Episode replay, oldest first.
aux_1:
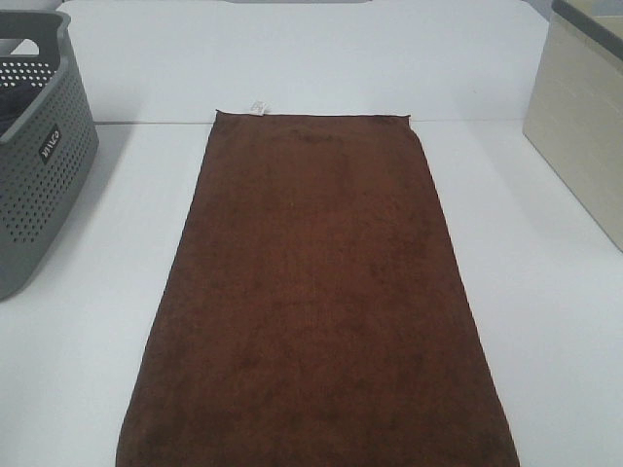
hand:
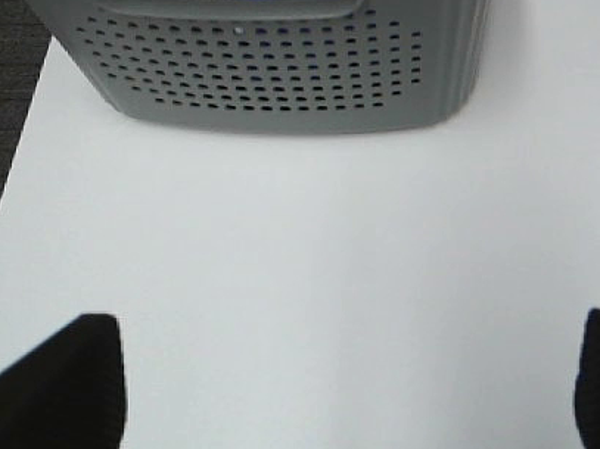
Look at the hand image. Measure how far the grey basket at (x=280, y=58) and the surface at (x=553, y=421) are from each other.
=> around 8.5 inches
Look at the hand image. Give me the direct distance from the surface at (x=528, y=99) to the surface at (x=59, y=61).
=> around 11.7 inches
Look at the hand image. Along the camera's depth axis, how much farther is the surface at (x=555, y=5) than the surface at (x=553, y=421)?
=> around 3.9 inches
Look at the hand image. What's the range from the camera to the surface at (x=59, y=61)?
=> around 18.9 inches
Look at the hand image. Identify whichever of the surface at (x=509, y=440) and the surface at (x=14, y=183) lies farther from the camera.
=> the surface at (x=14, y=183)
